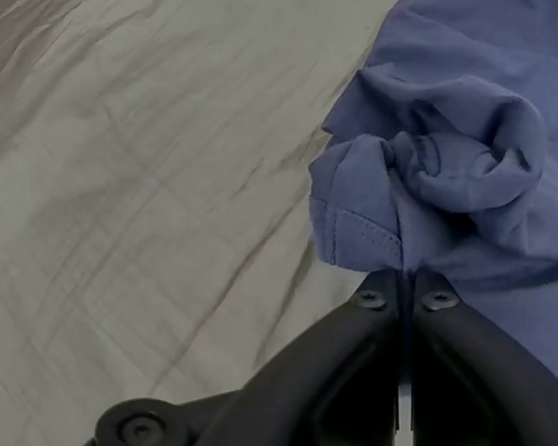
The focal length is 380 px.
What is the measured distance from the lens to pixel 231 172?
22.6 centimetres

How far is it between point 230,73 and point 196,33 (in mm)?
56

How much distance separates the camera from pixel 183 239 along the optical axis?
8.55 inches

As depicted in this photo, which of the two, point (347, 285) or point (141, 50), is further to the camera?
point (141, 50)

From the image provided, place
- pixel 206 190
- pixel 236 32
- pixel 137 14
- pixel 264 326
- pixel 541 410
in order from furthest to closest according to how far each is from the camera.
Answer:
pixel 137 14 → pixel 236 32 → pixel 206 190 → pixel 264 326 → pixel 541 410

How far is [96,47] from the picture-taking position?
0.283 meters

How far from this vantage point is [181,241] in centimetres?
21.7

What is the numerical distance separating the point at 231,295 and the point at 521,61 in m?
0.246

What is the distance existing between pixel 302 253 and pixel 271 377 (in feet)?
0.433

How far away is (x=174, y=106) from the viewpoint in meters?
0.249

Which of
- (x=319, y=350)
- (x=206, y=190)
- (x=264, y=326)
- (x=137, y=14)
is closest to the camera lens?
(x=319, y=350)

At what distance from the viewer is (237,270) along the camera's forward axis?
207 mm

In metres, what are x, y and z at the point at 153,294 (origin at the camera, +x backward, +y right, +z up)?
(-0.209, -0.070, -0.042)

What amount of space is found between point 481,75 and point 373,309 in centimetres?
20.0

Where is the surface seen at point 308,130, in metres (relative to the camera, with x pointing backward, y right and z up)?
(-0.229, 0.017, 0.057)

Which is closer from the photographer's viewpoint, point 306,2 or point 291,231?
point 291,231

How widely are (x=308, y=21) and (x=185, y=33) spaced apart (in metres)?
0.099

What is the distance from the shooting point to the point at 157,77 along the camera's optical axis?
0.260m

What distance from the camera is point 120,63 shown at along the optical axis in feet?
0.891

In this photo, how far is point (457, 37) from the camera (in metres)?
0.221

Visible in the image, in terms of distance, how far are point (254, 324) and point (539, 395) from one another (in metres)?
0.154

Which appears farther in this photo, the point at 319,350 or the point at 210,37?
the point at 210,37

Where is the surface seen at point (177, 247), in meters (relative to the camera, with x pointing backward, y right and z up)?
(-0.216, -0.057, -0.015)
